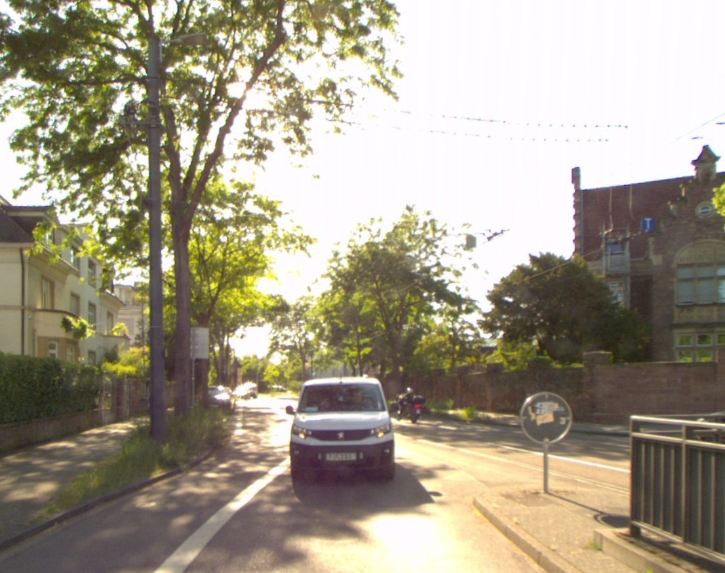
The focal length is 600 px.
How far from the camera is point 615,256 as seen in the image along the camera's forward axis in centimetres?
4983

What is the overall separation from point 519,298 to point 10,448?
3104 centimetres

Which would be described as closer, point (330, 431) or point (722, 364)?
point (330, 431)

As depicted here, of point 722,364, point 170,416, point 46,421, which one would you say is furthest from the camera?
point 722,364

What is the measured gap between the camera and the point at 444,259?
41537mm

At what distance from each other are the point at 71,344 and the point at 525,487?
26.1 meters

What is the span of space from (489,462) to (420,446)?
3.70 m

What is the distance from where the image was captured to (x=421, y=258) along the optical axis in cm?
3640

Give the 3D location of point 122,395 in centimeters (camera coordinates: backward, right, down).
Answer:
(-2289, -987, 435)

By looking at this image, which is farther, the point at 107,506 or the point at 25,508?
the point at 107,506

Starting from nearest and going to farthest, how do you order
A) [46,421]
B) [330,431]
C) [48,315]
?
[330,431]
[46,421]
[48,315]

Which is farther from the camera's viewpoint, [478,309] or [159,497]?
[478,309]

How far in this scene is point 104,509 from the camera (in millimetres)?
7672

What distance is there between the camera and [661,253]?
151 ft

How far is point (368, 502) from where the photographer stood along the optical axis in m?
8.44

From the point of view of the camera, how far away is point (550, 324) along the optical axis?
119ft

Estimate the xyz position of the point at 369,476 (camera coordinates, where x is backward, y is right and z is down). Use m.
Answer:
(-10.70, 0.08, 3.52)

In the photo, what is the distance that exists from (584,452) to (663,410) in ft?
27.4

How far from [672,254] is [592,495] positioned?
134 ft

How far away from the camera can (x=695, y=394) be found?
21.8 metres

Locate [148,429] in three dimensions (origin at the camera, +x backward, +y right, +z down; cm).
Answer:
(-1604, -618, 404)

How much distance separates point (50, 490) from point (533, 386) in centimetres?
2425

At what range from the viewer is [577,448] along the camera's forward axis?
16.5 meters
